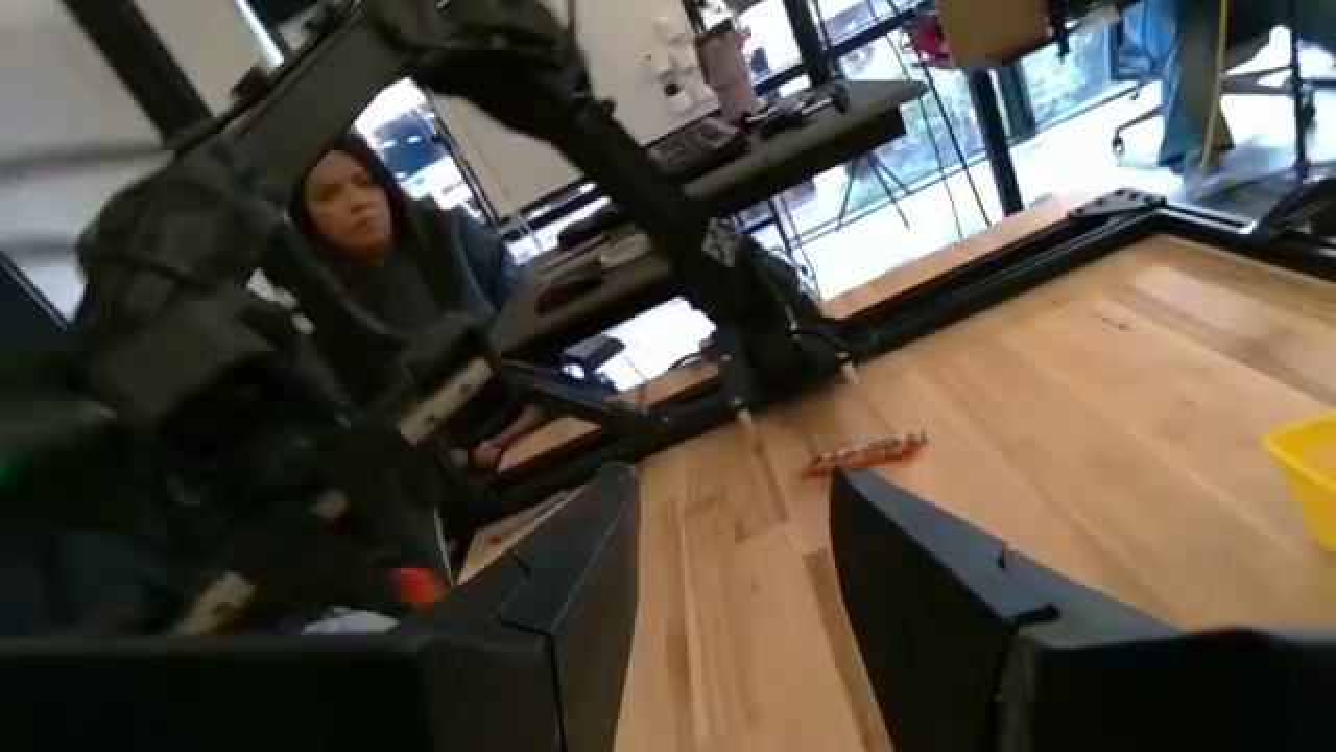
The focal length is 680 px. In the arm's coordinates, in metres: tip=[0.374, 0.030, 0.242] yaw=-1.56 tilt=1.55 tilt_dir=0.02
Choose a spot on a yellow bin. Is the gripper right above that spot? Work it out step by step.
Yellow bin: at (1301, 445)
Where the gripper would land: below the picture
Gap right in the picture ≈ 0.212 m
Gap up in the picture ≈ 0.179 m
Picture right, in the arm's axes = (cos(yaw), sin(yaw)) = (cos(-1.56), sin(-1.56)) = (0.011, -1.000)
Picture up, in the arm's axes = (-sin(yaw), cos(yaw)) = (1.000, 0.011)
Move = gap right × picture right + gap up × picture up = 0.212 × (0.011, -1.000) + 0.179 × (1.000, 0.011) = (0.181, -0.210) m
Goal = tip + move = (0.374, 0.030) + (0.181, -0.210) = (0.555, -0.180) m
Distance to move = √(0.181² + (-0.210)²) = 0.277 m
Lined up (within 0.02 m)? 0.277 ≥ 0.02, so no
